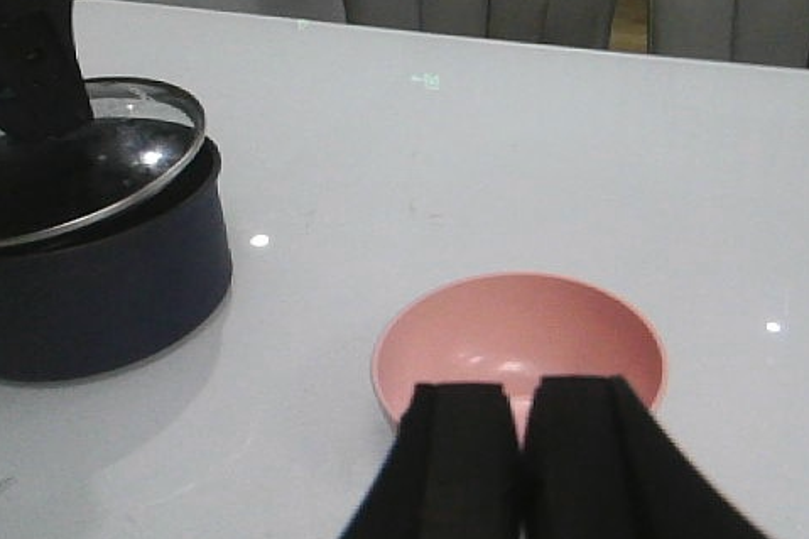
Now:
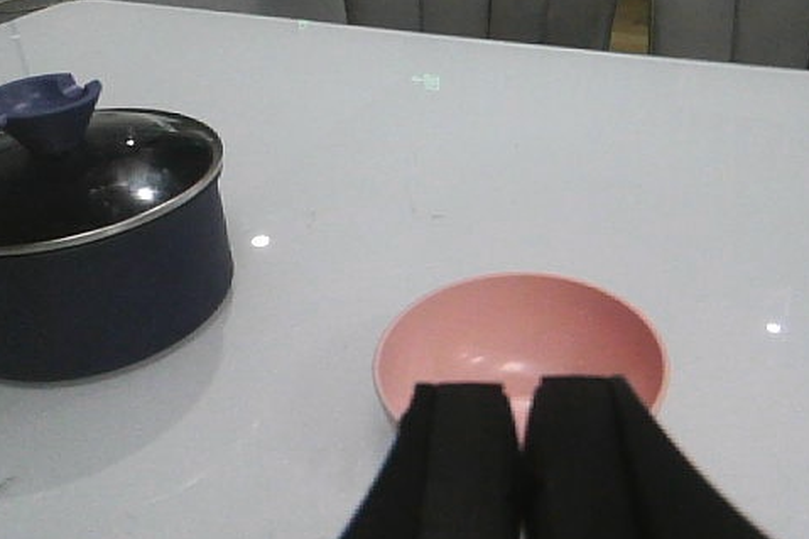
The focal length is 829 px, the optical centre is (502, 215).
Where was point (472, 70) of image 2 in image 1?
[471, 69]
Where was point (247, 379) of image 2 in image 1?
[245, 379]
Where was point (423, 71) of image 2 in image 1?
[422, 71]
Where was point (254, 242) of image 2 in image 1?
[253, 241]
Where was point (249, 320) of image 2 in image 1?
[247, 320]
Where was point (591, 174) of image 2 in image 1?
[591, 174]
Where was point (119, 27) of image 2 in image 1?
[117, 27]
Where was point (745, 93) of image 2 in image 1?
[745, 92]
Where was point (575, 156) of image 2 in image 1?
[574, 155]
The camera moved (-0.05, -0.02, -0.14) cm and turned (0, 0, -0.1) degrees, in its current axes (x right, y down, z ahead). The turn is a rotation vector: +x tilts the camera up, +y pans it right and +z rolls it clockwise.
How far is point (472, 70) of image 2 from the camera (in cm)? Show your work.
Match in image 1: (471, 69)
Lens distortion: small
With the camera's turn undone = (471, 69) rotated by (0, 0, 0.1) degrees = (471, 69)
Shift in x = 471 - 472 = -1 px, too small to triangulate
Estimated depth: about 87.3 cm
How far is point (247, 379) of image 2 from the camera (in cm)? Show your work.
Match in image 1: (245, 379)
Lens distortion: small
With the camera's turn undone = (245, 379) rotated by (0, 0, 0.1) degrees = (245, 379)
Shift in x = 245 - 247 = -2 px, too small to triangulate
Estimated depth: about 45.3 cm
